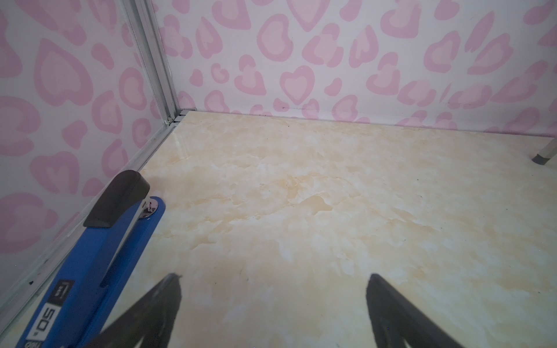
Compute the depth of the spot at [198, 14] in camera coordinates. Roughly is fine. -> 36cm.
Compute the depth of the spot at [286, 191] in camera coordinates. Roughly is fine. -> 28cm.
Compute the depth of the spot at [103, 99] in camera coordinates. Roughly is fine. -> 31cm.
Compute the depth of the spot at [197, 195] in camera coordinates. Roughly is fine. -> 27cm.
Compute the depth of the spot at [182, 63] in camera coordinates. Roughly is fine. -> 41cm.
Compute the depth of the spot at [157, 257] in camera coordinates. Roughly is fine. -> 21cm.
